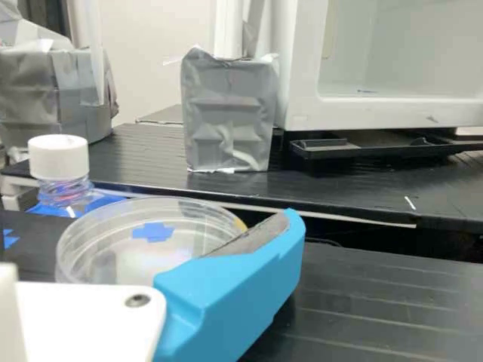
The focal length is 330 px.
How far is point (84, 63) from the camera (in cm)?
40.2
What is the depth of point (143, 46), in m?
0.971
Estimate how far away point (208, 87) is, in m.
0.318
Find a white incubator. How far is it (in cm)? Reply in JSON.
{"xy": [303, 68], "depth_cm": 33.4}
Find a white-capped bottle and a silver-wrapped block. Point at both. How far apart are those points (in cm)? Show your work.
White-capped bottle: pixel (59, 161), depth ~ 24.5 cm
Silver-wrapped block: pixel (227, 125), depth ~ 33.3 cm
Difference across the image ~ 12.6 cm
Depth difference = 33.3 - 24.5 = 8.8 cm
Straight-line distance = sqrt(difference across the image**2 + depth difference**2) = sqrt(12.6**2 + 8.8**2) = 15.4 cm
